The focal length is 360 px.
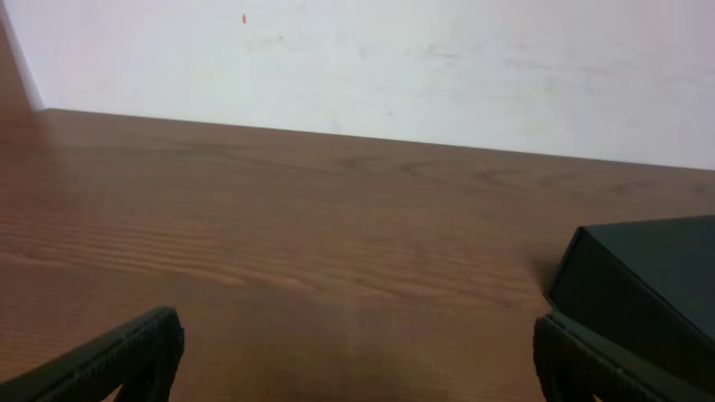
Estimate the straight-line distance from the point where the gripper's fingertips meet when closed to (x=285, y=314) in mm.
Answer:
218

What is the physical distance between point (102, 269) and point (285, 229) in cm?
16.9

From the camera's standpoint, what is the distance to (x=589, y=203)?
48.6 centimetres

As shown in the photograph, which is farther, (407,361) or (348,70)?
(348,70)

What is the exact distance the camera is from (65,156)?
1.607 feet

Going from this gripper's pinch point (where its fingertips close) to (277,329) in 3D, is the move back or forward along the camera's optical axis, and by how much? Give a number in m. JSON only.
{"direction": "forward", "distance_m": 0.188}

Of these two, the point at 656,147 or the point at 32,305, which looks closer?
the point at 32,305

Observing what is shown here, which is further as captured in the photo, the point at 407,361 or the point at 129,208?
the point at 129,208

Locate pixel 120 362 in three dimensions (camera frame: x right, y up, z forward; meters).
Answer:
(-0.048, -0.032, 0.072)

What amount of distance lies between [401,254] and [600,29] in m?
0.440

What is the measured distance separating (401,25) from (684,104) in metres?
0.453

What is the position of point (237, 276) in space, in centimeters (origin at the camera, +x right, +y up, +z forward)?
(-11.2, -6.8, 32.9)

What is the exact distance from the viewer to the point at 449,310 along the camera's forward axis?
31.3 cm

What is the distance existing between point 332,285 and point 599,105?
51.3cm

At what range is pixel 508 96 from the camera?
22.19 inches

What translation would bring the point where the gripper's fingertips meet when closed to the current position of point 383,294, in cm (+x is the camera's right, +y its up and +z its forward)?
(2.2, -4.9, 22.8)

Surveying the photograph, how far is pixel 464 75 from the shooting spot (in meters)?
0.551

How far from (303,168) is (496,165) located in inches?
11.64

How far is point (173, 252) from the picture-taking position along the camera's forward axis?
34.8 cm

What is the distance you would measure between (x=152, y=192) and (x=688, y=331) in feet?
1.648

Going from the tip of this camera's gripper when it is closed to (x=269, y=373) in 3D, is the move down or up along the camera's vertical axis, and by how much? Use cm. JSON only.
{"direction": "down", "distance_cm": 8.7}

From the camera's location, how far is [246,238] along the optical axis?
0.374 meters

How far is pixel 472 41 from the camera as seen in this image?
0.525 metres

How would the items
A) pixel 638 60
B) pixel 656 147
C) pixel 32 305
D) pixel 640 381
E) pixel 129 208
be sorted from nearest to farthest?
1. pixel 640 381
2. pixel 32 305
3. pixel 129 208
4. pixel 638 60
5. pixel 656 147

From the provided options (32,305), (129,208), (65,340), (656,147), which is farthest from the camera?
(656,147)

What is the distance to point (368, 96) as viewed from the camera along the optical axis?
0.578 meters

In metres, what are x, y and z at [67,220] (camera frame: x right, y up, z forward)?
(-0.307, -0.020, 0.376)
